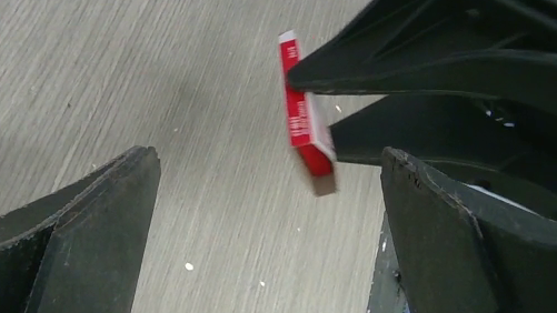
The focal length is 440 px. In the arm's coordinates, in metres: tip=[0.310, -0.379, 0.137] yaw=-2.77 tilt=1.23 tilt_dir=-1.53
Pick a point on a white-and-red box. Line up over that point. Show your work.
White-and-red box: at (310, 137)
Where the gripper would land: (116, 173)
Offset right in the image ~ 0.029 m
Offset up in the image ~ 0.010 m
Image right, in the arm's axes = (cos(yaw), sin(yaw)) = (cos(-2.77), sin(-2.77)) = (-0.932, -0.363)
Image up, in the arm's axes = (-sin(yaw), cos(yaw)) = (0.363, -0.932)
Move = offset right * image right + offset up * image up = 0.029 * (-0.932, -0.363) + 0.010 * (0.363, -0.932) = (-0.023, -0.020) m
Target = tip + move = (0.310, -0.379) + (-0.023, -0.020) = (0.287, -0.399) m
Length of the move = sqrt((-0.023)**2 + (-0.020)**2) = 0.030 m
Lined up already (within 0.02 m)? 0.030 >= 0.02, so no
